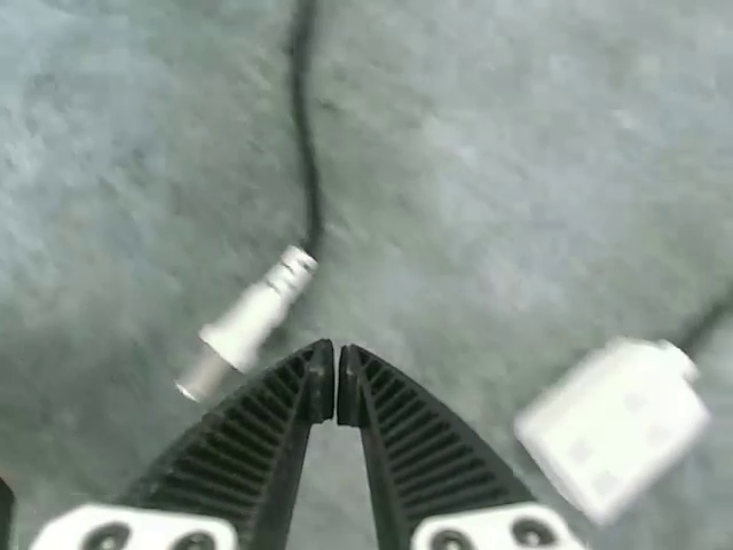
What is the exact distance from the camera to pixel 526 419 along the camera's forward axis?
173 millimetres

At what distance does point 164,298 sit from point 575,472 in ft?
0.457

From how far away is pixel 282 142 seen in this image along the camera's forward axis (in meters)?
0.177

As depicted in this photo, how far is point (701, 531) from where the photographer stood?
0.591 ft

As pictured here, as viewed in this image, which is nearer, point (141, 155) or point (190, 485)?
point (190, 485)

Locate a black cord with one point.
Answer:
(304, 138)

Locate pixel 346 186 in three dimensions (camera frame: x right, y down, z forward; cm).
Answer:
(-0.5, -2.8, 17.8)

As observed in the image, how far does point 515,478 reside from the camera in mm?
87

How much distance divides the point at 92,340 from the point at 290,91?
105mm

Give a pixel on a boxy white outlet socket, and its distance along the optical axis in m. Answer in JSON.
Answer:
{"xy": [614, 426], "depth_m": 0.158}

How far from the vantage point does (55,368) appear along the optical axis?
0.168m

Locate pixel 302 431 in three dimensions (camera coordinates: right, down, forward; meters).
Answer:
(-0.012, 0.033, 0.107)

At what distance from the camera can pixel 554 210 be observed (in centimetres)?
18.3

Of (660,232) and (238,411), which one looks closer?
(238,411)

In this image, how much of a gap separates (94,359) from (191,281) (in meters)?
0.040

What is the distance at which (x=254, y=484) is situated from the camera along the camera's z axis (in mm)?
84

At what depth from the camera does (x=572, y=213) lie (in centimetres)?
18.4

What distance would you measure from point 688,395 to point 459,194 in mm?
95

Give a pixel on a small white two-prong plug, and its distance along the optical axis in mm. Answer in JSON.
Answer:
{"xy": [247, 321], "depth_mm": 168}

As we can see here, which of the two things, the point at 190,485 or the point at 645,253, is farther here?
the point at 645,253
